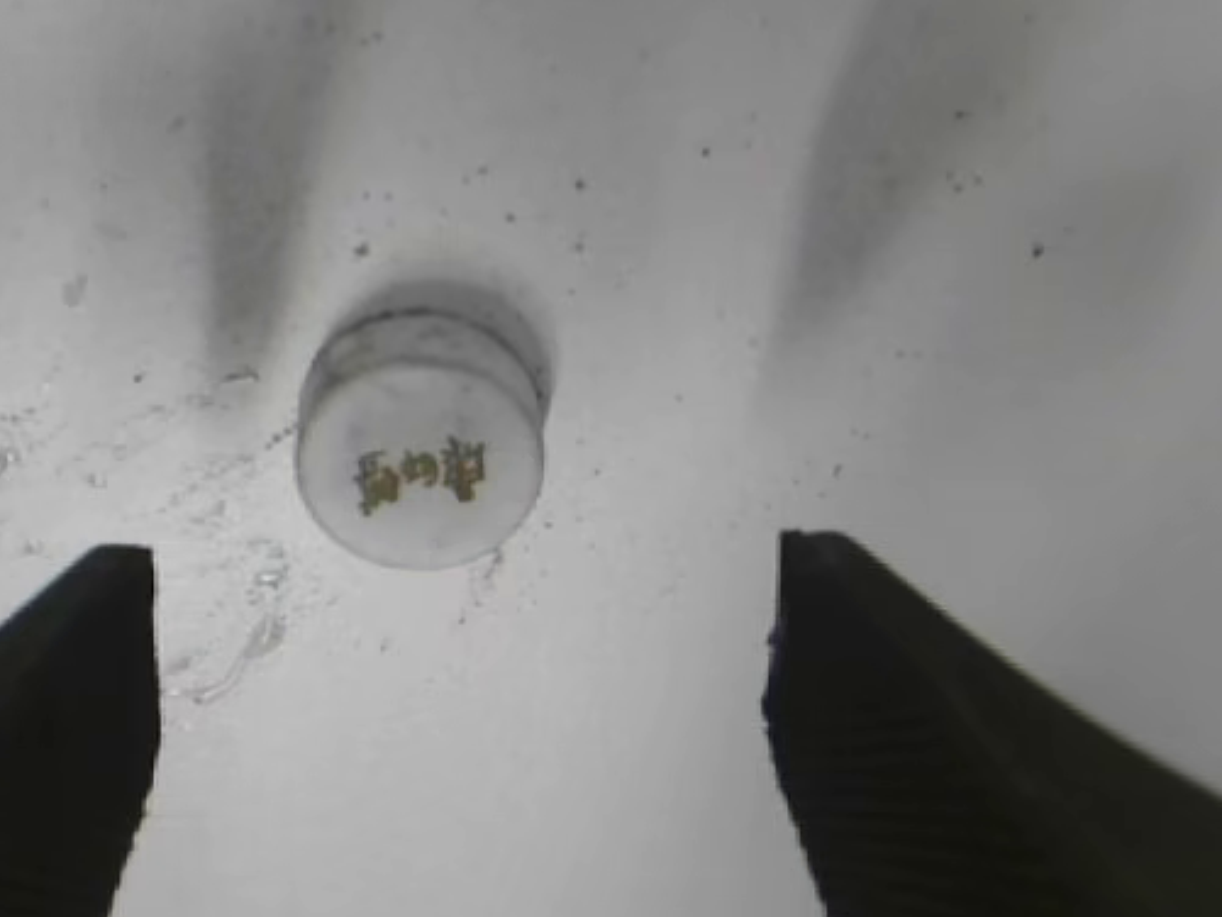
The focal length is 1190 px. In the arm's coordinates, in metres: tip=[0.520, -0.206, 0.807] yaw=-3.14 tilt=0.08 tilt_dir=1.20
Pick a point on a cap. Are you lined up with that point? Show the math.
Cap: at (423, 467)
Where the gripper would land: (474, 519)
Gap right in the picture ≈ -0.006 m
Gap up in the picture ≈ 0.007 m
Picture right, in the arm's axes = (cos(yaw), sin(yaw)) = (cos(-3.14), sin(-3.14)) = (-1.000, -0.002)
Picture up, in the arm's axes = (-sin(yaw), cos(yaw)) = (0.002, -1.000)
Move = gap right × picture right + gap up × picture up = -0.006 × (-1.000, -0.002) + 0.007 × (0.002, -1.000) = (0.006, -0.007) m
Goal = tip + move = (0.520, -0.206) + (0.006, -0.007) = (0.526, -0.213) m
Distance to move = √(0.006² + (-0.007)²) = 0.009 m
Lined up (within 0.02 m)? 0.009 < 0.02, so yes
